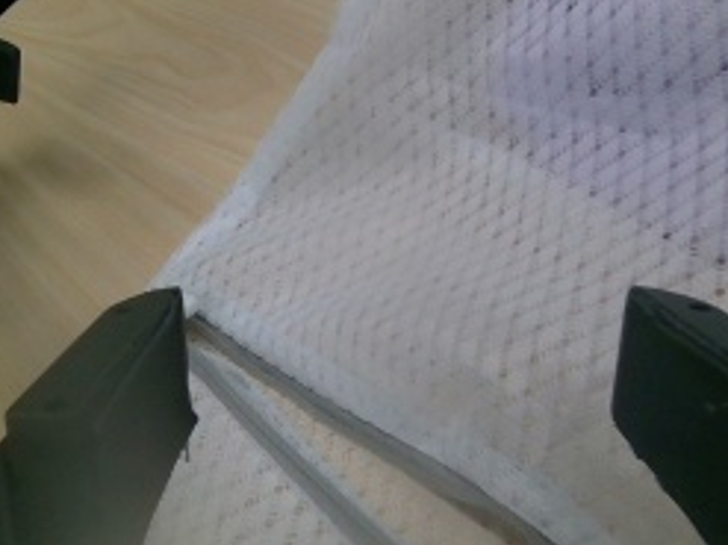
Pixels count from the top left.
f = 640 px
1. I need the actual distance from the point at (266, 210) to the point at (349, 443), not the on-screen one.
Approximately 9.2 cm.
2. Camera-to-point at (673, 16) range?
Approximately 16.5 cm.
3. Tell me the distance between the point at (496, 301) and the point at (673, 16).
Approximately 8.5 cm.
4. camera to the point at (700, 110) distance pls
Approximately 16.1 cm.
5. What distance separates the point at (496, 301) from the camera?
Approximately 16.7 cm.
